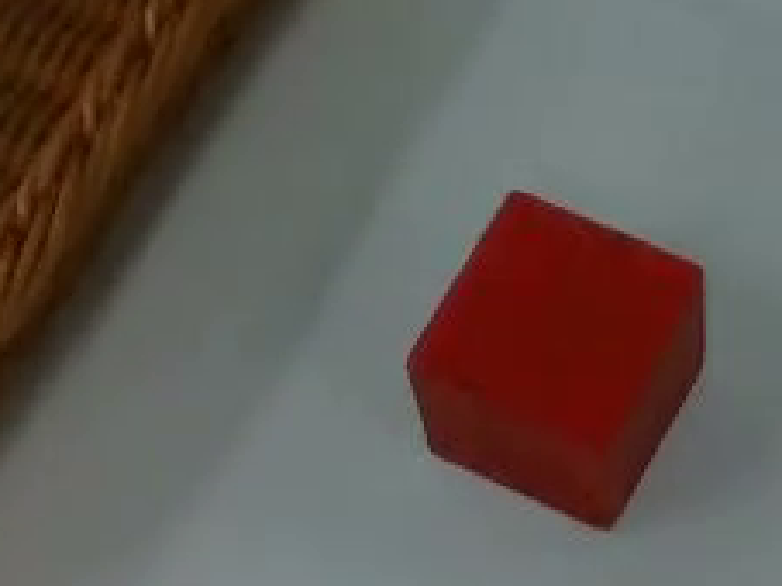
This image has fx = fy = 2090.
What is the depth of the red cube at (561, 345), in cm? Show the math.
Real span ≈ 6.3 cm
Edges: (501, 480), (613, 232)
Span in pixels = √((613 - 501)² + (480 - 232)²) = 272 px
Distance = focal length · real span / span in pixels = 2090 · 6.3 / 272 = 48.4 cm
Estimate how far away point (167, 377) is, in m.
0.51
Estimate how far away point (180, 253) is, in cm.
52.1
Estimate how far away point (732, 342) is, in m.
0.51
